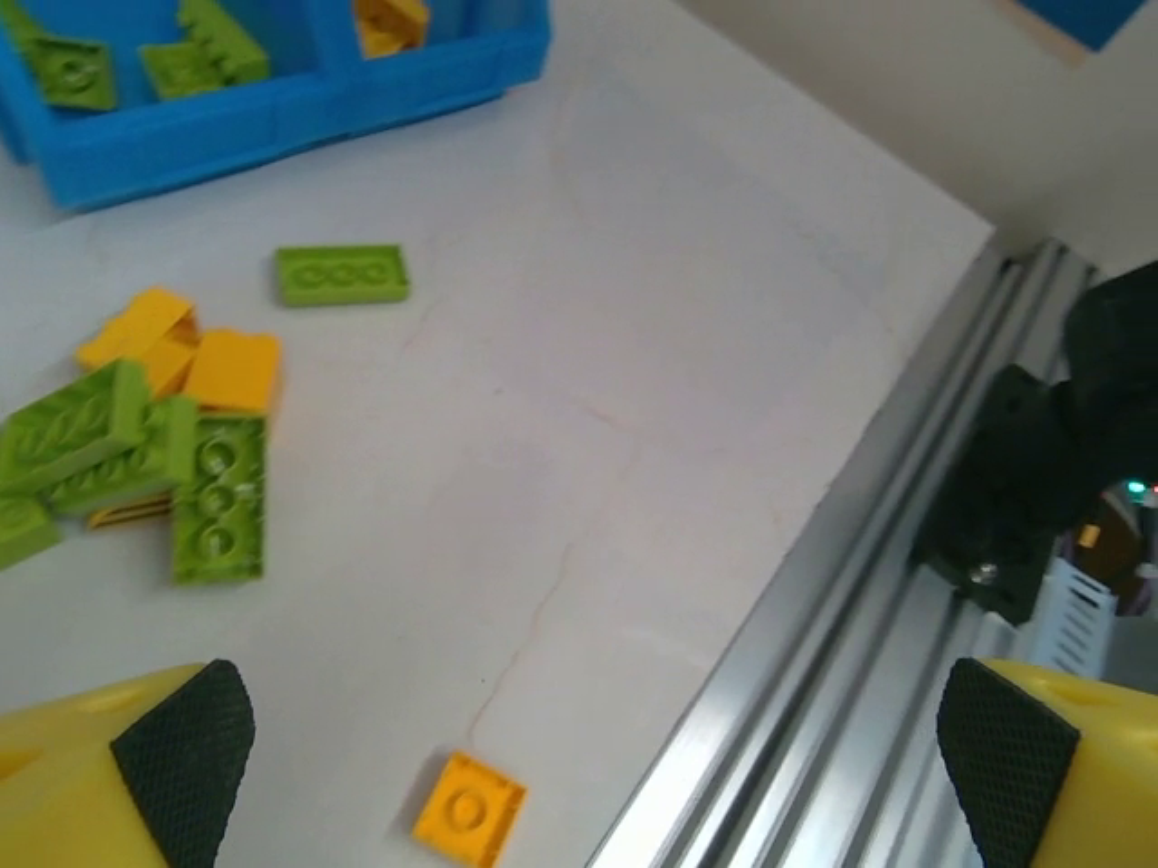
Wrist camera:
Please estimate the real-world length of the lime green lego at (315, 275), taking its longest visible dimension. (Unit: cm) 6.5
If you measured from the camera, would the small green brick at (29, 532) or the small green lego at (178, 71) be closer? small green brick
What is the Euclidean distance between the small green lego at (178, 71) and the lime green lego at (315, 275) in cm? 15.3
distance camera the lime green lego at (315, 275)
(Unit: cm) 36.4
